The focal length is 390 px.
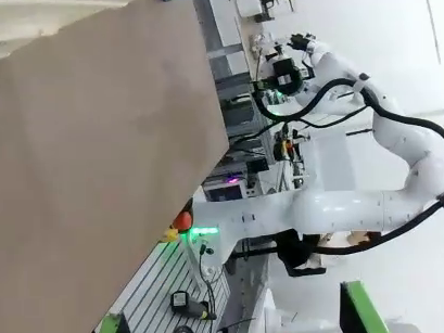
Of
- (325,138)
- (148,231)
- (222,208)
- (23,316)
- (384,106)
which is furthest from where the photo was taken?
(325,138)

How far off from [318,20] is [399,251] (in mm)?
2434

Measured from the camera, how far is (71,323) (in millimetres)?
434

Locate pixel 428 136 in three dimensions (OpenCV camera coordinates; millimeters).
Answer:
(540, -81, 935)

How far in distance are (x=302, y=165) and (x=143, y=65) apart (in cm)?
204.9

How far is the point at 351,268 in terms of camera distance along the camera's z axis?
335.3cm

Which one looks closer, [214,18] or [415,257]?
[415,257]

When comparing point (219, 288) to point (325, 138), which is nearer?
point (219, 288)

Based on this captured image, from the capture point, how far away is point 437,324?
232.9cm

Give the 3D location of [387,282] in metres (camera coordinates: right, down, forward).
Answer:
(1.381, 0.950, 2.986)

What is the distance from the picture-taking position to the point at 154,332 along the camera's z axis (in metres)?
0.83

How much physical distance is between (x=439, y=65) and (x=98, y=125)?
13.127 feet

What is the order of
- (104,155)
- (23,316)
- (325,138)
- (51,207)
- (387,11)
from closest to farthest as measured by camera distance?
(23,316) → (51,207) → (104,155) → (325,138) → (387,11)

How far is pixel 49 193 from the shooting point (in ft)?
1.45

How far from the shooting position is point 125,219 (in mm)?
624

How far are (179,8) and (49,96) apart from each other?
725 millimetres

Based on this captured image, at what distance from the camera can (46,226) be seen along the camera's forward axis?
0.43m

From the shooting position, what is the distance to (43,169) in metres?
0.44

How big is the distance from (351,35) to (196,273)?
3.47 metres

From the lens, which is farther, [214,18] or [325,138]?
[214,18]

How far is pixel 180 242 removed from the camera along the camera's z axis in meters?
1.04

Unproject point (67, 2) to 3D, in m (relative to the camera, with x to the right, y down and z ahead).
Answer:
(-0.113, -0.123, 0.260)

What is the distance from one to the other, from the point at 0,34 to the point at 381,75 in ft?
13.44
